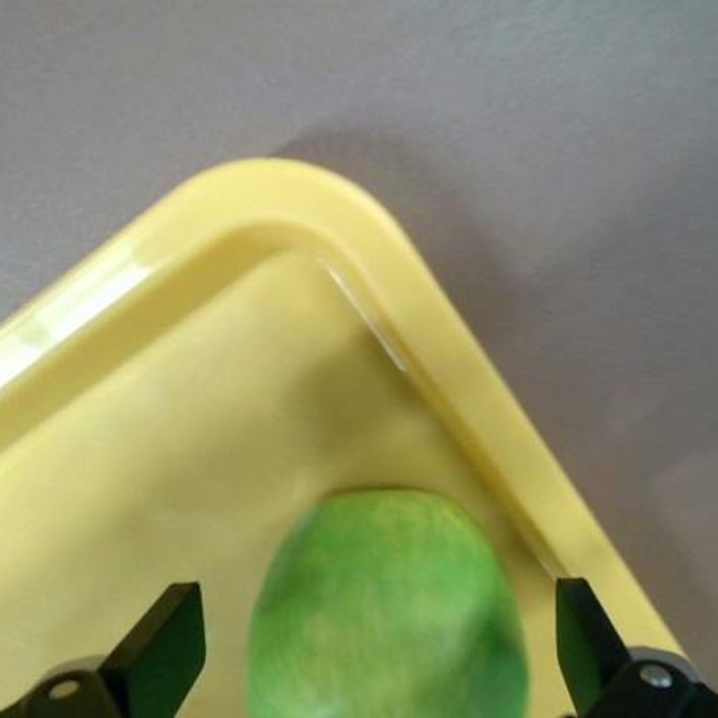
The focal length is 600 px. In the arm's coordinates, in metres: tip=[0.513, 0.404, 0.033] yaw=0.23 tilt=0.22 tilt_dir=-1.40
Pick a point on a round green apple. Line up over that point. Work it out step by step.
Round green apple: at (386, 619)
Where the gripper would land: (380, 591)
Error right in the picture ≈ 0.003 m
Error up in the picture ≈ 0.010 m (measured parallel to the ground, though from here the point appears below the landing spot)
Picture right, in the arm's axes = (cos(yaw), sin(yaw)) = (cos(0.23), sin(0.23)) = (0.974, 0.228)
Picture up, in the arm's axes = (-sin(yaw), cos(yaw)) = (-0.228, 0.974)
Move = error right · picture right + error up · picture up = 0.003 · (0.974, 0.228) + 0.010 · (-0.228, 0.974) = (0.001, 0.010) m
Target = tip + move = (0.513, 0.404) + (0.001, 0.010) = (0.514, 0.414) m
Distance to move = √(0.001² + 0.010²) = 0.010 m
Lined up to begin with (within 0.02 m)? 0.010 < 0.02, so yes
